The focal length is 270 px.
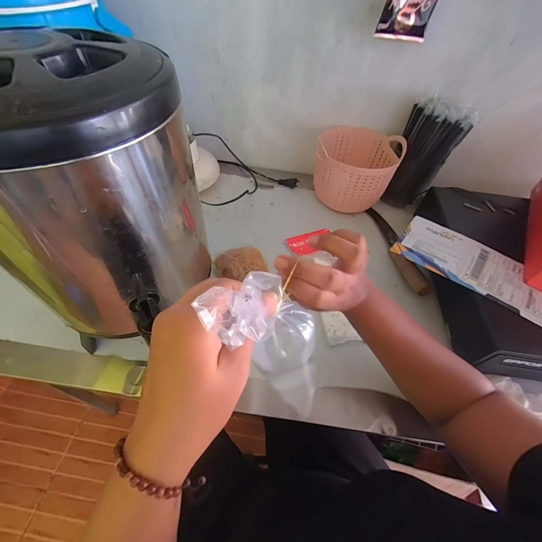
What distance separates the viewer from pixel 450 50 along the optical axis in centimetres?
50.4

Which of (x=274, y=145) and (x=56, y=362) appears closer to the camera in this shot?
(x=56, y=362)

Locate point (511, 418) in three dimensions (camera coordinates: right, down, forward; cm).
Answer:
(24.8, 15.2, 27.5)

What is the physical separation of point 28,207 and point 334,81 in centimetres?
57.8

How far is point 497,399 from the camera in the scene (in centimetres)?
29.4

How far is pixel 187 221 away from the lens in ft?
1.097

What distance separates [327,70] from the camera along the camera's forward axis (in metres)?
0.538

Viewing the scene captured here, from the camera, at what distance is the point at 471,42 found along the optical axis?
18.74 inches

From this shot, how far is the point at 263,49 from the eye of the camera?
1.738 feet

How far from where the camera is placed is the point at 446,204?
516 millimetres

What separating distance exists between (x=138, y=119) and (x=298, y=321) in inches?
8.64

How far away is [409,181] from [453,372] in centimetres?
42.7

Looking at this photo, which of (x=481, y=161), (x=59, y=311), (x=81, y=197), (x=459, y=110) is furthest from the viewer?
(x=481, y=161)

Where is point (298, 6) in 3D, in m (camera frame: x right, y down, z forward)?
(0.049, -0.471, 0.474)

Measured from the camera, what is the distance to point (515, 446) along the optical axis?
0.865 ft

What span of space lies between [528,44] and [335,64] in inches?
12.84

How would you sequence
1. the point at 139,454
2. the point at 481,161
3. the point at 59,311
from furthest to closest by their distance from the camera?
the point at 481,161
the point at 59,311
the point at 139,454

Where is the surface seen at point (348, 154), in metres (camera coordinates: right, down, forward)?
(0.194, -0.291, 0.664)

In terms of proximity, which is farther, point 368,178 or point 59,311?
point 368,178

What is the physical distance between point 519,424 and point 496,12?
617mm

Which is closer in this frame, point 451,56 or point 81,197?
point 81,197

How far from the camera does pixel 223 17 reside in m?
0.502

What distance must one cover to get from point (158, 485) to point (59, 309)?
0.249 meters
